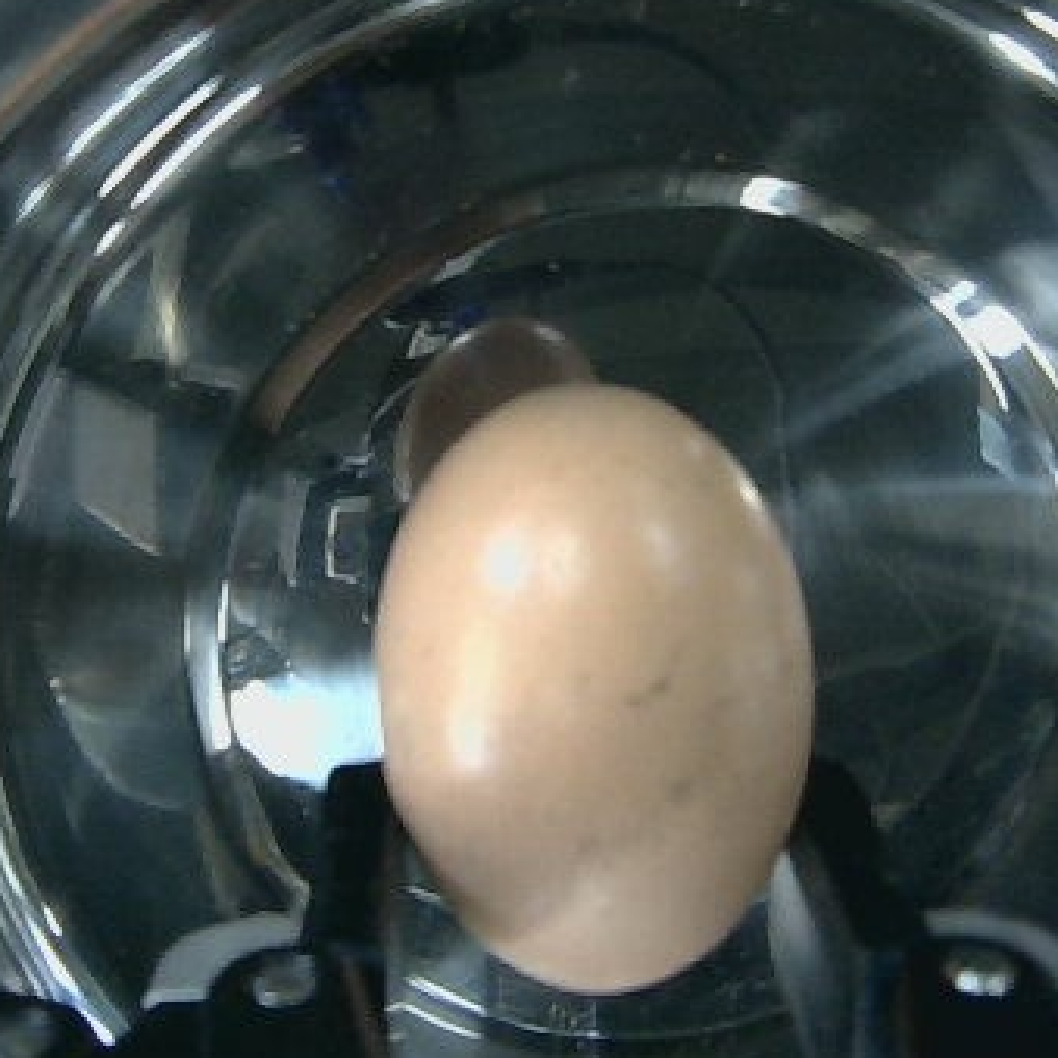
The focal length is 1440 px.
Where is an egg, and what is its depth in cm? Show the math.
Pixel: (594, 638)
Edge pixels: (575, 384), (615, 991)
Size in pixels = √((615 − 575)² + (991 − 384)²) = 608 px
Physical size ≈ 6.2 cm
Distance from the camera = focal length × physical size ÷ size in pixels = 1440 × 6.2 ÷ 608 = 14.7 cm
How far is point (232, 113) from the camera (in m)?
0.185
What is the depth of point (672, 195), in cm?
22.2
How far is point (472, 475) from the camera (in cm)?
15.1
